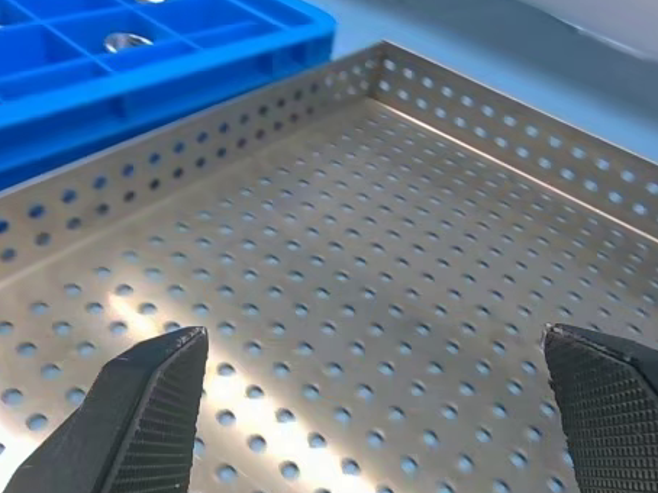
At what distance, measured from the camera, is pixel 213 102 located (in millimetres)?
321

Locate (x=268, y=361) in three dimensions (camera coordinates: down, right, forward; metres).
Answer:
(0.047, -0.025, 0.230)

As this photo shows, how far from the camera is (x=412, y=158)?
364mm

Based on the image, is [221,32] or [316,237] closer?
[316,237]

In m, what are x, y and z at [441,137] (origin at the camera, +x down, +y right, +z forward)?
(-0.073, 0.075, 0.390)

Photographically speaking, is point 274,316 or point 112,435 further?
point 274,316

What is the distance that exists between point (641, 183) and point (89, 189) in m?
0.298

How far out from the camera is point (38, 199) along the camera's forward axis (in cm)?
24.2

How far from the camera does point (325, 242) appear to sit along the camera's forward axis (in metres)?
0.291

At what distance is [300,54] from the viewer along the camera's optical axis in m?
0.365

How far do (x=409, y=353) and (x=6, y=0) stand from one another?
33.1 cm

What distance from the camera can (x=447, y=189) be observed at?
34.8 cm

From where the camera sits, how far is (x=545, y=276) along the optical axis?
30.5 centimetres

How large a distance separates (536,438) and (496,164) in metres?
0.199

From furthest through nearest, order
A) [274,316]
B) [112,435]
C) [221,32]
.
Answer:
[221,32]
[274,316]
[112,435]

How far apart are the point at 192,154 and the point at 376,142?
12.6 centimetres

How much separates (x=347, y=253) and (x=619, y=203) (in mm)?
175

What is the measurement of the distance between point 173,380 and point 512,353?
20.8 centimetres

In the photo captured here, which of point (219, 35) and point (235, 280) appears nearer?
point (235, 280)

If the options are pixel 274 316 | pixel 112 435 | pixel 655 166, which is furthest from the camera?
pixel 655 166

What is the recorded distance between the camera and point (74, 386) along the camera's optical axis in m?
0.207

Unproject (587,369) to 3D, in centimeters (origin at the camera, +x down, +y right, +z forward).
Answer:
(1.9, 4.0, 8.8)

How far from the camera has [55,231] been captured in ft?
0.843
